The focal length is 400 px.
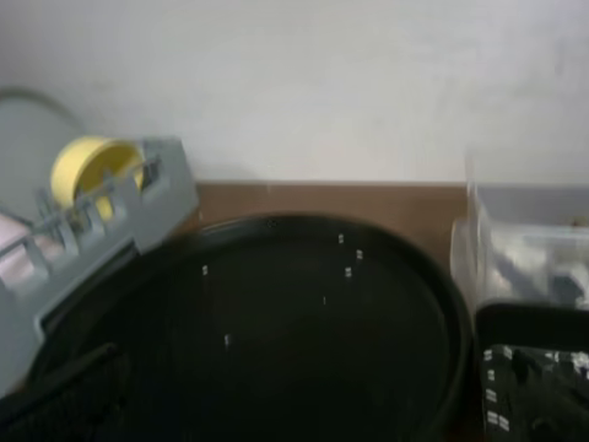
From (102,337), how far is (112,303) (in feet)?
0.15

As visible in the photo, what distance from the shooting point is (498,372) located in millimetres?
284

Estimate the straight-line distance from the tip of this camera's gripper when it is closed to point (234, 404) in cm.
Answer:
22.5

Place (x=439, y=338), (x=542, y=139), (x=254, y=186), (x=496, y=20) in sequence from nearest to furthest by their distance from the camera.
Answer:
(x=439, y=338) → (x=496, y=20) → (x=542, y=139) → (x=254, y=186)

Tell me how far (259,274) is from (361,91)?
30.6cm

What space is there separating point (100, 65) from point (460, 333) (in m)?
0.66

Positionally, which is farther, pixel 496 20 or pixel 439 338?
pixel 496 20

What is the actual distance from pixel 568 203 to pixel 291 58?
40.2 centimetres

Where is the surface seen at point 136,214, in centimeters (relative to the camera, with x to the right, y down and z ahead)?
(-18.9, -0.8, 49.0)

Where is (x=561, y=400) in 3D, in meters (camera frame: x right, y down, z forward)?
(0.050, 0.034, 0.071)

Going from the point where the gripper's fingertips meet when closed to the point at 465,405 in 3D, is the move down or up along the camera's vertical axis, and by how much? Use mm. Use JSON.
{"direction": "down", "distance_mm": 91}

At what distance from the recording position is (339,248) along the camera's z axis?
1.501 feet

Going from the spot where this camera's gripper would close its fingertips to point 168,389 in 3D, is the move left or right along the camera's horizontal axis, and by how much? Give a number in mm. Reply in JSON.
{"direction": "left", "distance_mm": 101}

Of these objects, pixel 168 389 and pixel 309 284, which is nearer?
pixel 168 389

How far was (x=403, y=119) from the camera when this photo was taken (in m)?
0.57

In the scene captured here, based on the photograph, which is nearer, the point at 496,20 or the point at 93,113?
the point at 496,20

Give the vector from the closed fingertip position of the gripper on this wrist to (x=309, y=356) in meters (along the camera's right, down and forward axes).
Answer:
(0.008, 0.075, 0.227)

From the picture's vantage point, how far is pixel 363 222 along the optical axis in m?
0.47

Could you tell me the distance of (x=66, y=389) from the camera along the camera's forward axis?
7.5 cm

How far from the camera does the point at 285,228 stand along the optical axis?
1.654 feet

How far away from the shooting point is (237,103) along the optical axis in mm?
625

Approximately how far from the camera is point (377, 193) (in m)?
0.59

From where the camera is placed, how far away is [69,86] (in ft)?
2.28

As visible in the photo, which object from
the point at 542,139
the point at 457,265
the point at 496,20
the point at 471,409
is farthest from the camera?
the point at 542,139

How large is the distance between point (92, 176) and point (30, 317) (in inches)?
7.51

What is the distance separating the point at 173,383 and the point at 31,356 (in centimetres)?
13.8

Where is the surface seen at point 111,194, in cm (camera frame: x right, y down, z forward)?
(-20.5, -3.0, 45.7)
